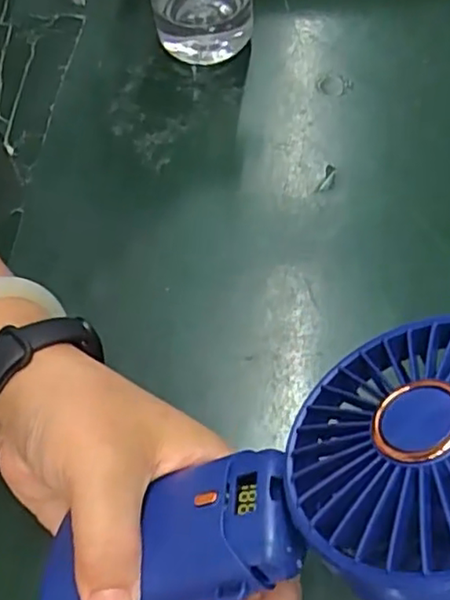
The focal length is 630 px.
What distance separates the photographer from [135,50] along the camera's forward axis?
0.410 meters

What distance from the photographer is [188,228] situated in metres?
0.365

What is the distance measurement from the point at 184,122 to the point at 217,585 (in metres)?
0.277

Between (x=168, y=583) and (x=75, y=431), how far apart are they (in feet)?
0.189

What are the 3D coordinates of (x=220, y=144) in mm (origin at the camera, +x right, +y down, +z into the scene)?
(-3, -97, 386)

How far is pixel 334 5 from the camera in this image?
0.427 meters

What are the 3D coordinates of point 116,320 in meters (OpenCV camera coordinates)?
(-0.058, 0.010, 0.340)

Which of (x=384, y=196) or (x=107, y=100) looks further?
(x=107, y=100)

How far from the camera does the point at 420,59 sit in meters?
0.402

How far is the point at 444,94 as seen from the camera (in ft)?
1.270

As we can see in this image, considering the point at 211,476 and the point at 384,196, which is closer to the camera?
the point at 211,476

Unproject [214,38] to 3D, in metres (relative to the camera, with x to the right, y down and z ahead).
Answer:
(-0.007, -0.169, 0.398)

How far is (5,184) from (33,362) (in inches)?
6.81

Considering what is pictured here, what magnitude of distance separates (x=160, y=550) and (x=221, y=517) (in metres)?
0.024

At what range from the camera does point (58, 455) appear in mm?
219

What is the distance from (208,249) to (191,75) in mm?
127

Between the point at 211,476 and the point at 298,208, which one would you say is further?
the point at 298,208

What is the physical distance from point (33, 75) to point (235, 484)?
31.5cm

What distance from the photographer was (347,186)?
36.5 centimetres

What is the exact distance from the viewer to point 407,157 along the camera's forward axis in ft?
1.212

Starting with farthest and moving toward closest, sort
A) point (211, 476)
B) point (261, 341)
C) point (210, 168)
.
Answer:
point (210, 168)
point (261, 341)
point (211, 476)

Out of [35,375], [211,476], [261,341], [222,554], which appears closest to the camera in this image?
[222,554]

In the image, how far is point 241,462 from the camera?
217 mm
